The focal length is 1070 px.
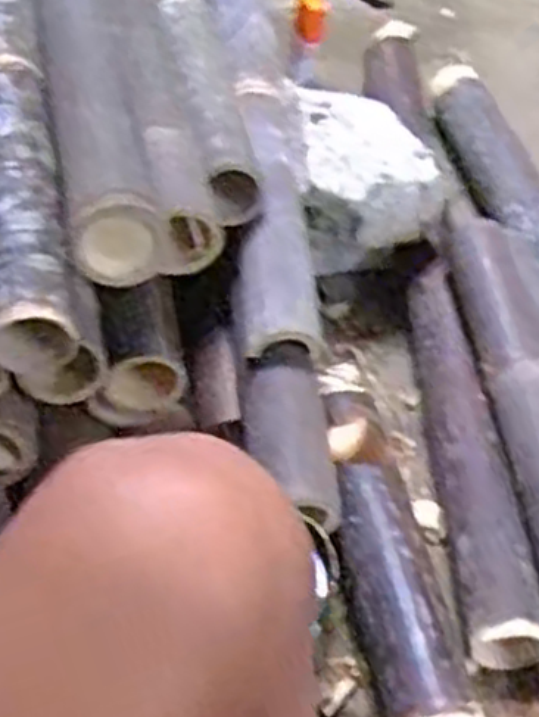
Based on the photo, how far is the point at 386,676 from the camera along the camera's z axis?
0.764m

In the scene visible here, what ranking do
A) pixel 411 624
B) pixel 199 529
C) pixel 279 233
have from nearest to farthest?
pixel 199 529
pixel 411 624
pixel 279 233

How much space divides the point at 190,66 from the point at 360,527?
462 mm

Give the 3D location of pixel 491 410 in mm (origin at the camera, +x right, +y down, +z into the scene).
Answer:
(196, 46, 953)

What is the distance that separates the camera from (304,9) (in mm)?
1355

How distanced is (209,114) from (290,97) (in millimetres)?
120

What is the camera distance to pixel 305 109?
107.5cm

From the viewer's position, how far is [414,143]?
1107 millimetres

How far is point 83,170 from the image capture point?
0.820 meters

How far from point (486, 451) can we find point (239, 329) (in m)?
0.236

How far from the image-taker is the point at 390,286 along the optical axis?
42.50 inches

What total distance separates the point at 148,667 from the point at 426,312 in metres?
0.698

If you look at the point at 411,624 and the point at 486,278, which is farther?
the point at 486,278

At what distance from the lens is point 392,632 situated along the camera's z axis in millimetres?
785

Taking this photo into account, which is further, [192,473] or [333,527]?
[333,527]

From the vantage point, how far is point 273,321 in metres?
0.885

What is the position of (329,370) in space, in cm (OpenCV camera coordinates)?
(5.8, 1.2, 103.9)

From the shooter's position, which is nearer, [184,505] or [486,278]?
[184,505]

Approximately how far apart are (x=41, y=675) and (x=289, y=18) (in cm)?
110.0

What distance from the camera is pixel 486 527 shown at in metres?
0.864

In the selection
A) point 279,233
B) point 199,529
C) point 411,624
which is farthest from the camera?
point 279,233

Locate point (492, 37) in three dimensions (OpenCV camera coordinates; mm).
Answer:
(291, -418, 1411)

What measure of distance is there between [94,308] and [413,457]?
1.111 feet
